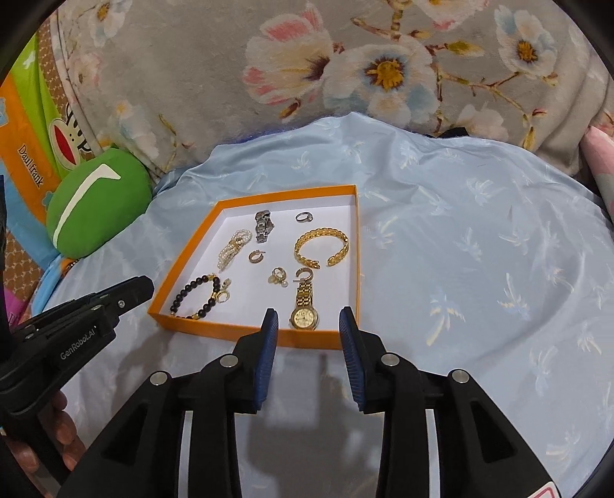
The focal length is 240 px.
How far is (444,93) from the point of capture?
1.009ft

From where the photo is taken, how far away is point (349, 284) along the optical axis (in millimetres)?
221

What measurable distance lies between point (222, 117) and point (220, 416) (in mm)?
520

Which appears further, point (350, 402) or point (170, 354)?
point (170, 354)

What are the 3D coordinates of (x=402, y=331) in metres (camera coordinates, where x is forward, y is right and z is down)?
(0.176, 0.077, 0.060)

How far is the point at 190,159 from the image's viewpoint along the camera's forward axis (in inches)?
19.47

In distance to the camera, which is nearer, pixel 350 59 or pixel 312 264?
pixel 312 264

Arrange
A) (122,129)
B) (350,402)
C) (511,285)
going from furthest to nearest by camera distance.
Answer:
(122,129)
(511,285)
(350,402)

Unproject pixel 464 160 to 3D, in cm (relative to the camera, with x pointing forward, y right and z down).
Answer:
(29.5, 24.8, -15.5)

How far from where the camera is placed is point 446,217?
0.849 feet

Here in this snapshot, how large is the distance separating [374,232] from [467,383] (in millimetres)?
217

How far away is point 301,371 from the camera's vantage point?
0.168 m

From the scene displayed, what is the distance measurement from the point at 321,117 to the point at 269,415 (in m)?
0.469

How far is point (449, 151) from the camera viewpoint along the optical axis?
315 millimetres

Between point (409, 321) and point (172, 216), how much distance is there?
42.4 centimetres

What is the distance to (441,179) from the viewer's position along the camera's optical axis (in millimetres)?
292

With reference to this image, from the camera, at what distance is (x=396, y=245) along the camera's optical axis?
0.243 metres
